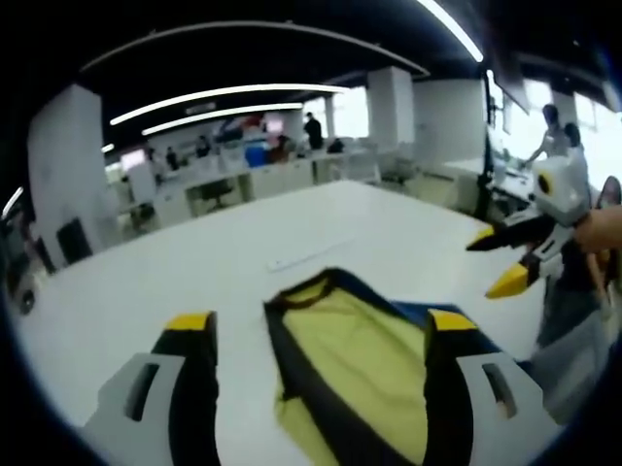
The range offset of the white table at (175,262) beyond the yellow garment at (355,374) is 298 millimeters.
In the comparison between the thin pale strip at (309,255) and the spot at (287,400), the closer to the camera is the spot at (287,400).
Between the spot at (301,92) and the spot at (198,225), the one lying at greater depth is the spot at (301,92).
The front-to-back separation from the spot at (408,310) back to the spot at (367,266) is 154 millimeters.
